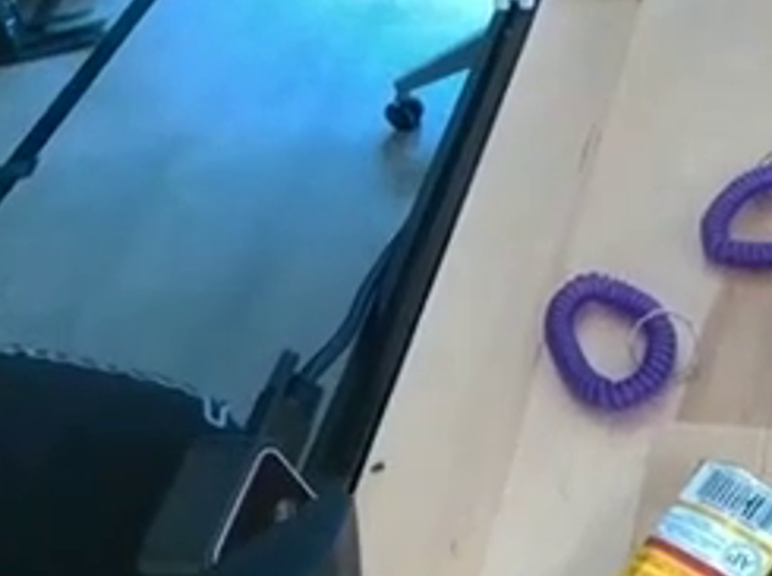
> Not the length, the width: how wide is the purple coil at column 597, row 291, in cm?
roughly 4.4 cm
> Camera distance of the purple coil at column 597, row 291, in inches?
roughly 14.3 in
